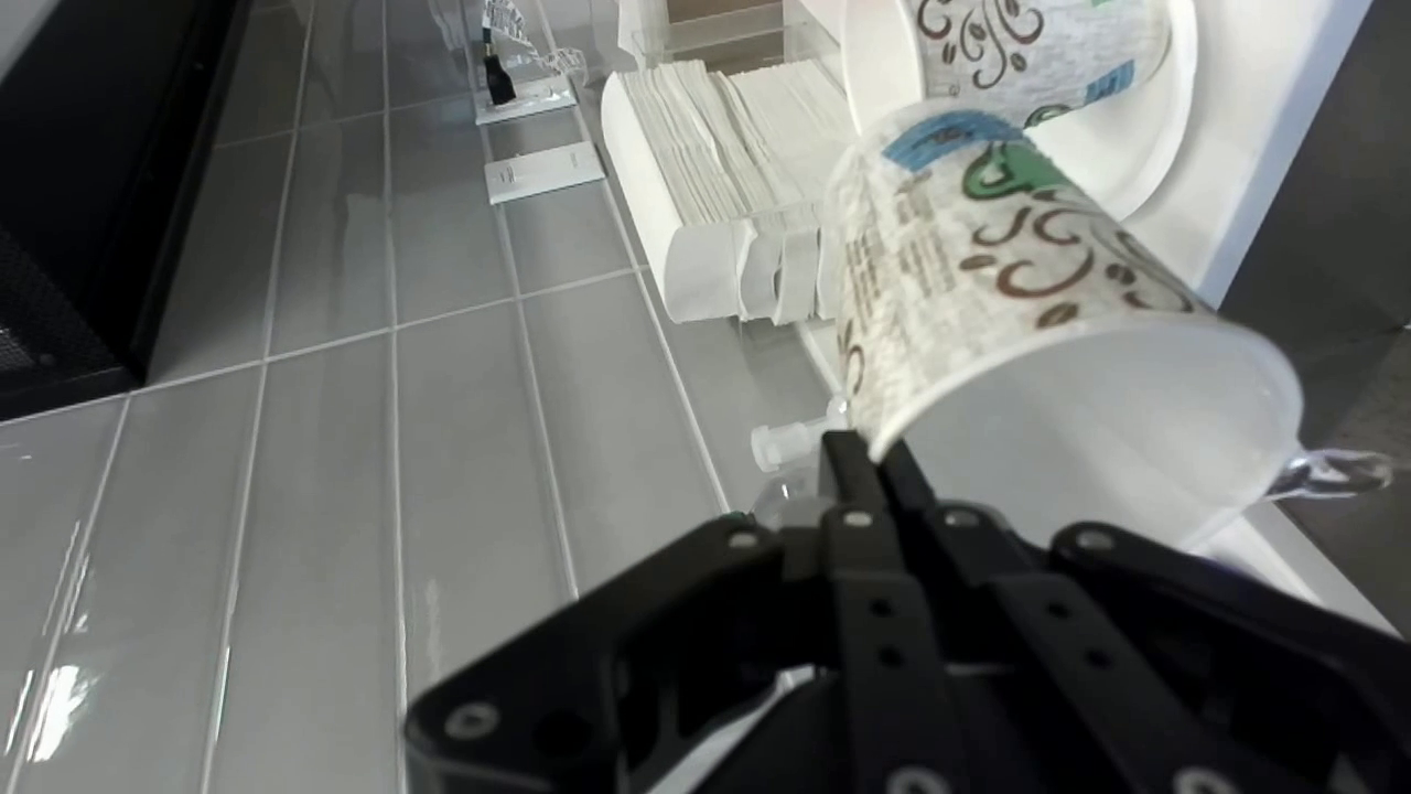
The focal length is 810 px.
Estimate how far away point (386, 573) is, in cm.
49.0
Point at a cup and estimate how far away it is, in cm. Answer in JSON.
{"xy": [1085, 404], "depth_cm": 19.5}
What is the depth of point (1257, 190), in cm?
31.7
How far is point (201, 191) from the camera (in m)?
0.796
